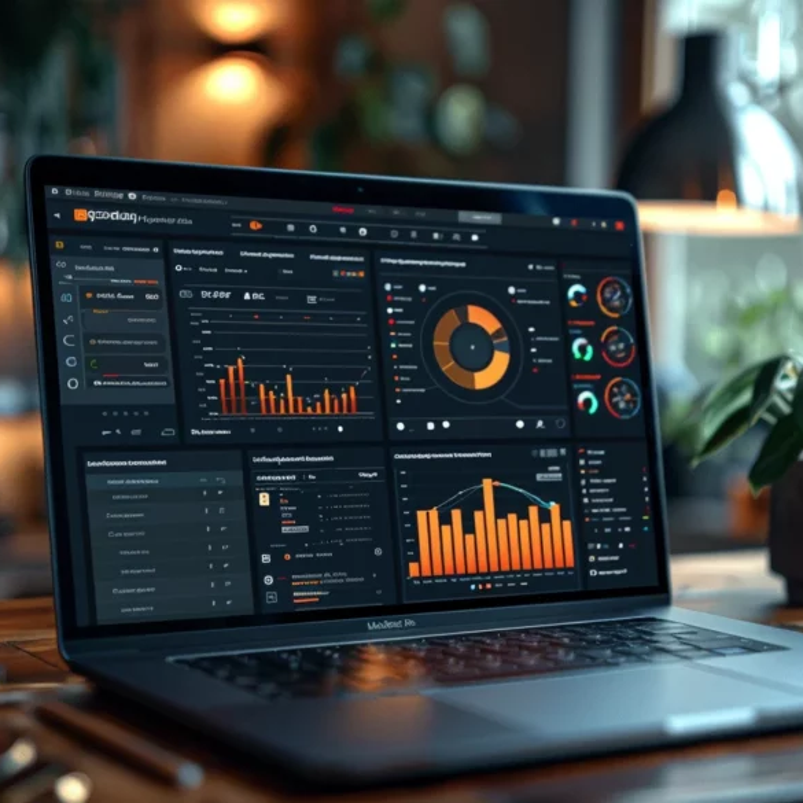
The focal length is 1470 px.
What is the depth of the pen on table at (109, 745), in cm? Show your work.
Endpoints: (35, 705), (201, 785)
Real span ≈ 9.3 cm
Span in pixels = sqrt((201 - 35)^2 + (785 - 705)^2) = 184 px
Depth = focal length * real span / span in pixels = 1470 * 9.3 / 184 = 74.3 cm
